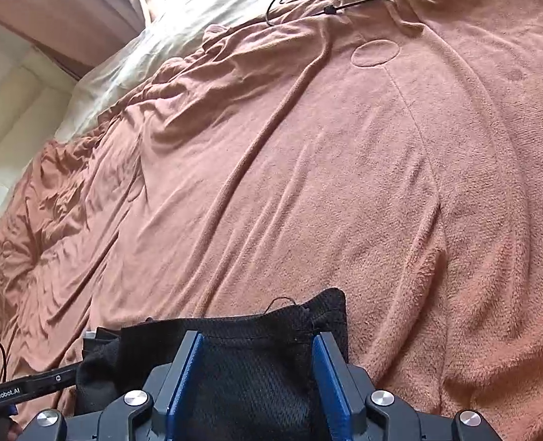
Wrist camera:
[request] How far does the camera sit from point 211,315? Round it. Write numbers in words.
[reply] Twenty-two centimetres.
[request] How far away does the wrinkled brown blanket at 412,172 sit from the point where this was shot? Round it. Write numbers in words. (Use 'skip' if it's out of view.)
[reply] Eighteen centimetres.
